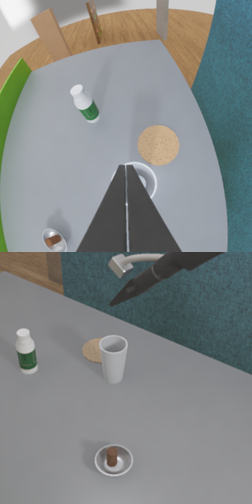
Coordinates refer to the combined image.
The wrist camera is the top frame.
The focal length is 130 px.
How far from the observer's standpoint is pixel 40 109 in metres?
0.411

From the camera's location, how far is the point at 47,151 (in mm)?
331

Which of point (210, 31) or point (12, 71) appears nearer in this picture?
point (12, 71)

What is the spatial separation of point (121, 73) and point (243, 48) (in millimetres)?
524

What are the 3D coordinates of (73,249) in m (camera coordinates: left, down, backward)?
(0.133, 0.317, -0.201)

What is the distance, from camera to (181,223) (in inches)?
8.37

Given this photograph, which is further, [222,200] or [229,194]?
[229,194]

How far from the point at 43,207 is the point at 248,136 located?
796mm

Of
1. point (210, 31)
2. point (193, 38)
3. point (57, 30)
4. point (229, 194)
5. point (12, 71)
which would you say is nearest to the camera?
point (12, 71)

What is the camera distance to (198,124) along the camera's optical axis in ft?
1.019

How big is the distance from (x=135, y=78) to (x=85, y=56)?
299 millimetres

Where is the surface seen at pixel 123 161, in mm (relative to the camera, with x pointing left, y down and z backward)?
(7, 84, -297)

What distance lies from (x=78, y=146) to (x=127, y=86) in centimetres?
23.4

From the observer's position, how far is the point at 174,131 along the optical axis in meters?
0.313

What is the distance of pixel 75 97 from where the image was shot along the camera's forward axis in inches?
10.24

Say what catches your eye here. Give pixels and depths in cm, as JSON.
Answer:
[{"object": "cylinder", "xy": [53, 240], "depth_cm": 18.3}, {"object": "bottle", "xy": [85, 103], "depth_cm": 28.0}, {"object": "coaster", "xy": [158, 144], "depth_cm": 29.9}]

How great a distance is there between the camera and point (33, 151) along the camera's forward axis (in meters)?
0.337

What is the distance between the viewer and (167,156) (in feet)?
0.934
